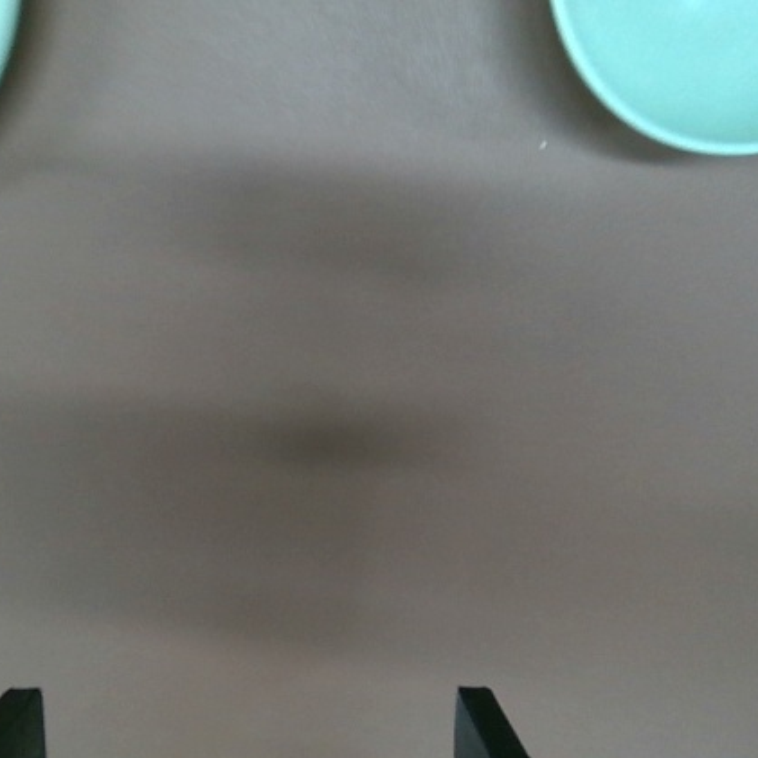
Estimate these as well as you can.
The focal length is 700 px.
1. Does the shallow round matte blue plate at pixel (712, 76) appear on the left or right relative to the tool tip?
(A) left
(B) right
(B) right
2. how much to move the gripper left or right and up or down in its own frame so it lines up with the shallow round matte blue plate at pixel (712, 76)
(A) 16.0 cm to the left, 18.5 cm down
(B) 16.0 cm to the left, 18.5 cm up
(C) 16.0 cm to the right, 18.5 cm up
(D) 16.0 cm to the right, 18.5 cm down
(C) 16.0 cm to the right, 18.5 cm up
